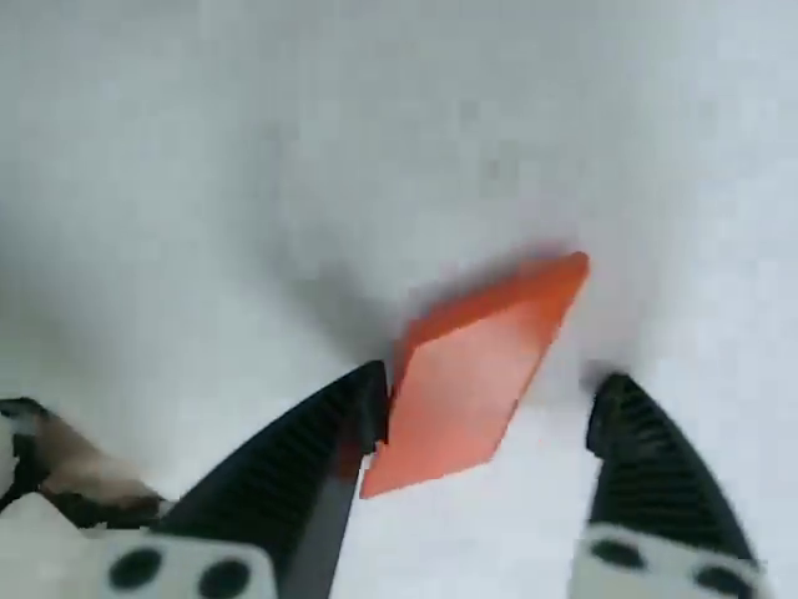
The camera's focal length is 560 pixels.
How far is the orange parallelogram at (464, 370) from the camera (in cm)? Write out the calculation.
True size ≈ 3.0 cm
Opposite edges: (402, 338), (518, 399)
Apparent size = √((518 − 402)² + (399 − 338)²) = 131 px
Distance = focal length × true size / apparent size = 560 × 3.0 / 131 = 12.8 cm
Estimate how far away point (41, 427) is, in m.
0.15
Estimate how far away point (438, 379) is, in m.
0.13
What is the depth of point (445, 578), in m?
0.17
